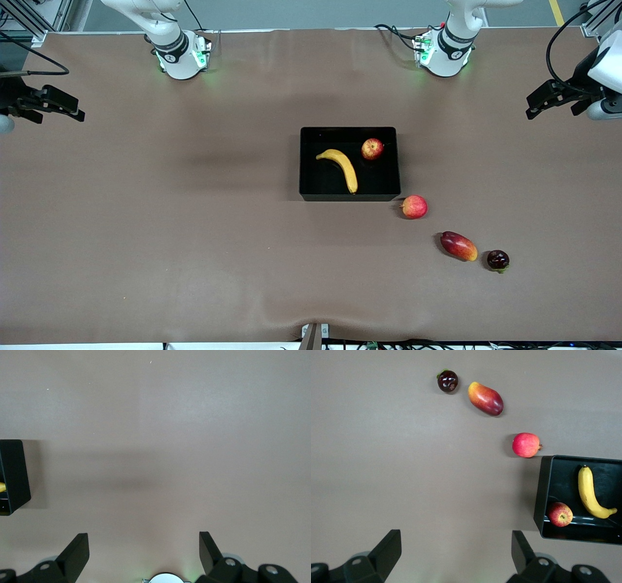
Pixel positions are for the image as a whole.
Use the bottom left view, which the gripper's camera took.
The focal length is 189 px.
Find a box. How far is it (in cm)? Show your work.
Location: (14, 474)
Edge pixels: (15, 439), (15, 510)
Span in pixels = 510 - 439 = 71 px
True span: about 23.0 cm
Depth = focal length * true span / span in pixels = 189 * 23.0 / 71 = 61.2 cm
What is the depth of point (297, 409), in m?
0.56
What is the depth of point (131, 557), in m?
0.71
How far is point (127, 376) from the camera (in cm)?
57.4
